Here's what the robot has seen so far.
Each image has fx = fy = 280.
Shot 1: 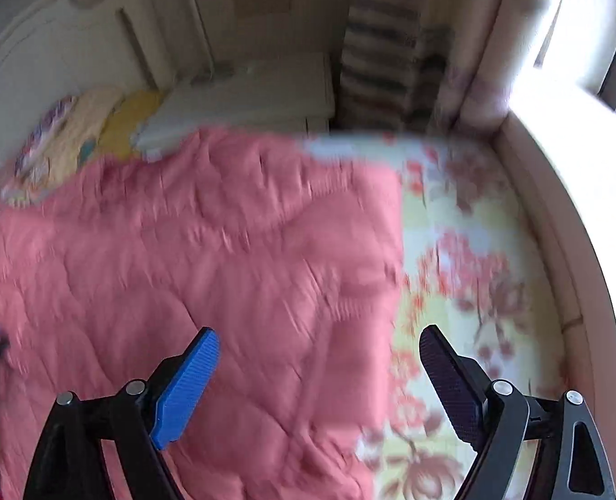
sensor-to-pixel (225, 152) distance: 251 millimetres
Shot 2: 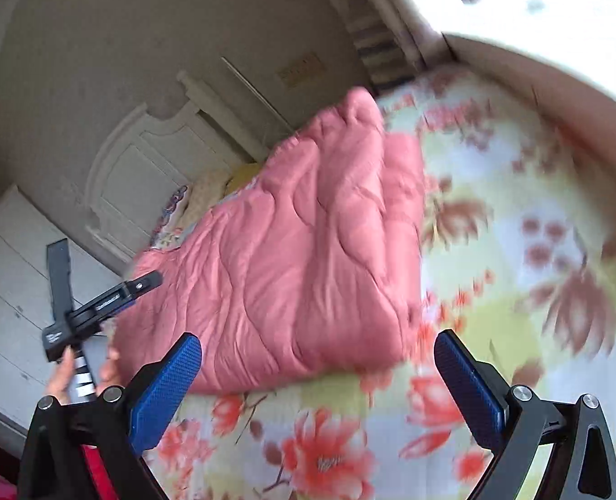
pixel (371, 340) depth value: 146 millimetres
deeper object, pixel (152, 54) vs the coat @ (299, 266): pixel (152, 54)
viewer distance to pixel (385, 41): 603 millimetres
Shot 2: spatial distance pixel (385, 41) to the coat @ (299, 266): 748 millimetres
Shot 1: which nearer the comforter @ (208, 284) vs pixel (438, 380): pixel (438, 380)
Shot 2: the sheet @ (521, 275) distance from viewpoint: 142 millimetres
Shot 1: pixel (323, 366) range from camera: 132 millimetres
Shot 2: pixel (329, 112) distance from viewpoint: 311 millimetres
